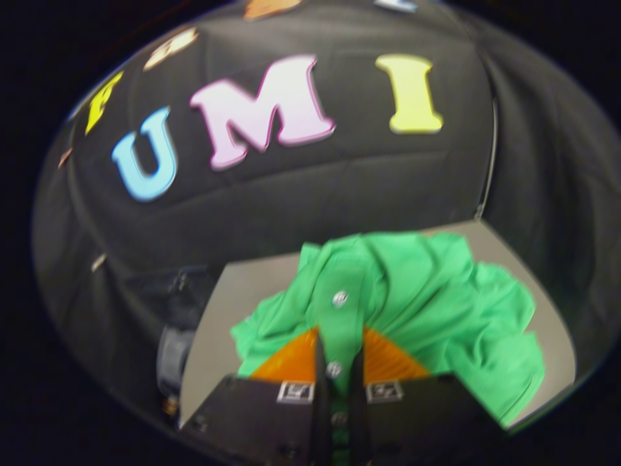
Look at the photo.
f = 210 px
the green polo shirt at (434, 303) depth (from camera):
4.9 inches
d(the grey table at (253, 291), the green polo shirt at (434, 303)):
8.0 inches
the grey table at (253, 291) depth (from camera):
9.7 inches
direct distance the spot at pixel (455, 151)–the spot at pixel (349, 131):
12.7 inches
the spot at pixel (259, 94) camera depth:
17.1 inches
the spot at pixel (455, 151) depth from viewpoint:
18.8 inches
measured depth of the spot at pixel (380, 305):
5.8 inches
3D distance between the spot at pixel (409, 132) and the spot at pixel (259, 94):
16.6 inches
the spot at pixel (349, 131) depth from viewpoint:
19.3 inches
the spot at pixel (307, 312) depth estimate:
6.1 inches
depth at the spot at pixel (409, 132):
18.4 inches
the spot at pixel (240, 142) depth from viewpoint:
20.4 inches
